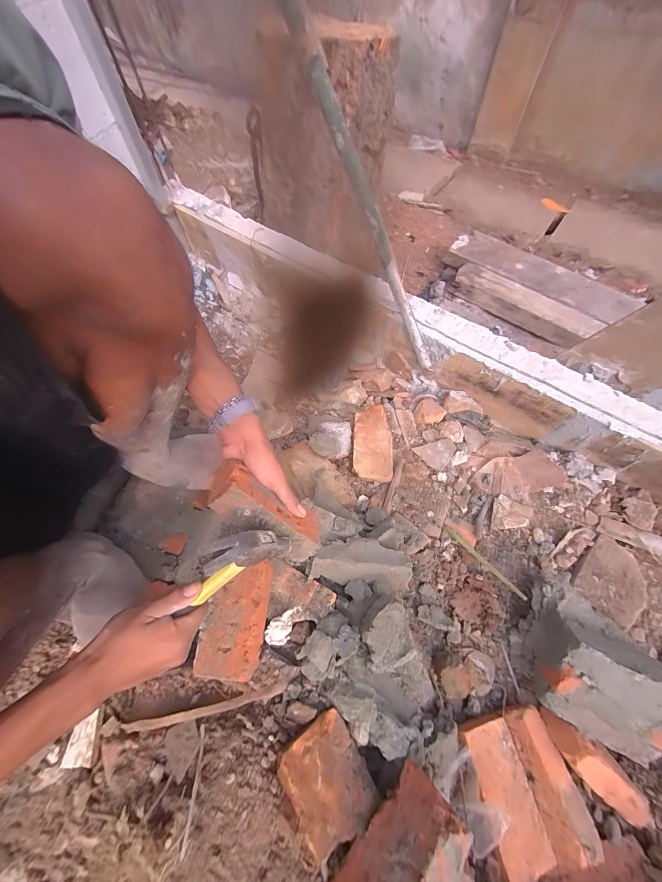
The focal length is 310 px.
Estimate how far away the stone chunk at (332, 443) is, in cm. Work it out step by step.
Edge pixels: (307, 442), (351, 442)
Real size ≈ 10.0 cm
Apparent size = 351 − 307 = 44 px
Depth = focal length × real size / apparent size = 310 × 10.0 / 44 = 70.5 cm
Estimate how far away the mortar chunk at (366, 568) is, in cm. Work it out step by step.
Edge pixels: (313, 558), (412, 574)
Real size ≈ 16.9 cm
Apparent size = √((412 − 313)² + (574 − 558)²) = 100 px
Depth = focal length × real size / apparent size = 310 × 16.9 / 100 = 52.4 cm
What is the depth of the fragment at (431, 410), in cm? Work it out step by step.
Edge pixels: (413, 411), (446, 411)
Real size ≈ 8.4 cm
Apparent size = 446 − 413 = 33 px
Depth = focal length × real size / apparent size = 310 × 8.4 / 33 = 78.9 cm
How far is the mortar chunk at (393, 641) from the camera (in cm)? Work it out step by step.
Edge pixels: (385, 606), (402, 666)
Real size ≈ 9.1 cm
Apparent size = √((402 − 385)² + (666 − 606)²) = 62 px
Depth = focal length × real size / apparent size = 310 × 9.1 / 62 = 45.5 cm
